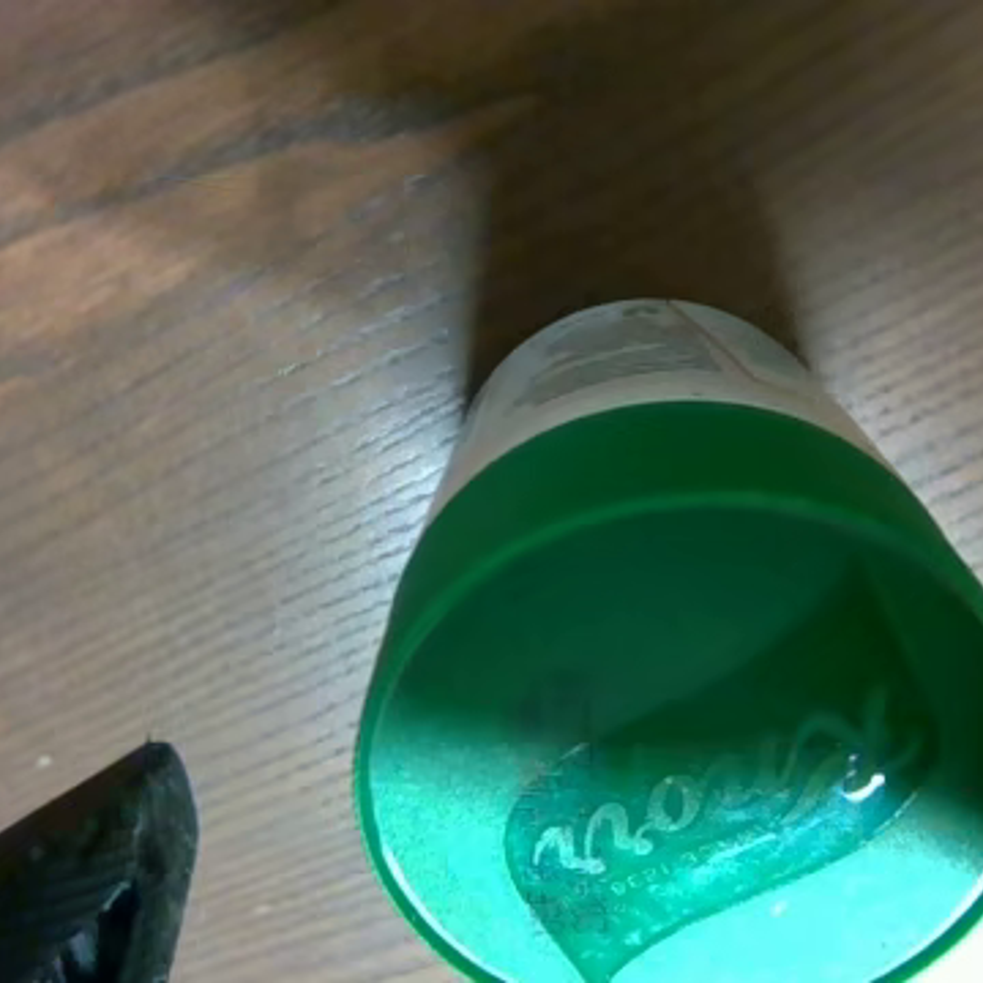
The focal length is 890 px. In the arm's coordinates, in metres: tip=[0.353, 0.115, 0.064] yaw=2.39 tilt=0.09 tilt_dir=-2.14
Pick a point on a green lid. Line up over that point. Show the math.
Green lid: at (703, 749)
Where the gripper would land: (568, 812)
Error right in the image ≈ 0.013 m
Error up in the image ≈ 0.016 m
Image right, in the arm's axes = (cos(yaw), sin(yaw)) = (cos(2.39), sin(2.39)) = (-0.731, 0.683)
Image up, in the arm's axes = (-sin(yaw), cos(yaw)) = (-0.683, -0.731)
Move = error right * image right + error up * image up = 0.013 * (-0.731, 0.683) + 0.016 * (-0.683, -0.731) = (-0.020, -0.003) m
Goal = tip + move = (0.353, 0.115) + (-0.020, -0.003) = (0.333, 0.112) m
Length of the move = sqrt((-0.020)^2 + (-0.003)^2) = 0.02022 m
Already lined up (within 0.02 m)? 0.02022 >= 0.02, so no
